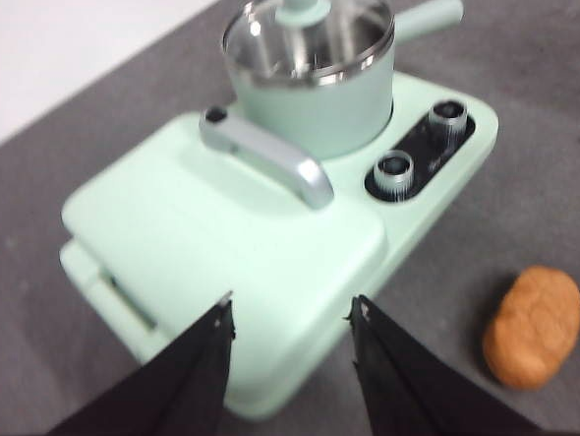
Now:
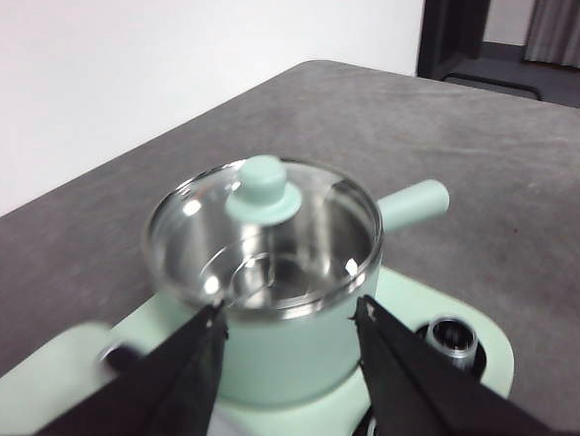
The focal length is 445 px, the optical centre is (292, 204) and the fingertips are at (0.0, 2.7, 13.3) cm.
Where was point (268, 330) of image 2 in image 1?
[308, 95]
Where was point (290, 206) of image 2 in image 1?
[322, 9]
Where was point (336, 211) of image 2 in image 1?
[362, 20]
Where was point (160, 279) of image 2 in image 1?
[237, 71]
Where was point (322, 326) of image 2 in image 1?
[344, 93]
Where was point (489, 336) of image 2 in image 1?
[481, 114]
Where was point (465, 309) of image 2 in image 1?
[466, 98]
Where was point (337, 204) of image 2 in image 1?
[363, 14]
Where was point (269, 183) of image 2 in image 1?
out of view
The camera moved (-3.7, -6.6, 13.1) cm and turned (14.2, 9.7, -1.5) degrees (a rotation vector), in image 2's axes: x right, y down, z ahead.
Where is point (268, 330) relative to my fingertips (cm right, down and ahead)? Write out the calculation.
In image 1: (308, 95)
Lens distortion: small
Corrected for the turn = (308, 95) rotated by (-14.2, -9.7, 1.5) degrees = (234, 207)
Shift in y = 207 - 330 = -123 px
Pixels from centre = 207 - 204 = 3 px
Depth = (focal length × move down - pixels from centre × move ahead) / shift = (445 × (-6.6) - 3 × 13.1) / (-123) = (-2937 - 39.3) / (-123) = -2976.3 / (-123) = 24.2 cm
Right of the camera = (x - centre x) × depth / focal length = (268 - 292) × 24.2 / 445 = -1.3 cm
Down from the camera = (y - centre y) × depth / focal length = (330 - 204) × 24.2 / 445 = 6.9 cm
From the fingertips = (right, down, depth) - fingertips = (-1.3, 6.9, 24.2) - (0.0, 2.7, 13.3) = (-1.3, 4.2, 10.9) cm
Is that point where the fingertips would close? no
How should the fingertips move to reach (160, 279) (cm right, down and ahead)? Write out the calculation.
In image 1: (237, 71)
Lens distortion: small
Corrected for the turn = (237, 71) rotated by (-14.2, -9.7, 1.5) degrees = (164, 180)
Shift in y = 180 - 279 = -99 px
Pixels from centre = 180 - 204 = -24 px
Depth = (focal length × move down - pixels from centre × move ahead) / shift = (445 × (-6.6) - (-24) × 13.1) / (-99) = (-2937 - (-314.4)) / (-99) = -2622.6 / (-99) = 26.5 cm
Right of the camera = (x - centre x) × depth / focal length = (160 - 292) × 26.5 / 445 = -7.9 cm
Down from the camera = (y - centre y) × depth / focal length = (279 - 204) × 26.5 / 445 = 4.5 cm
From the fingertips = (right, down, depth) - fingertips = (-7.9, 4.5, 26.5) - (0.0, 2.7, 13.3) = (-7.9, 1.8, 13.2) cm
Is that point where the fingertips would close? no
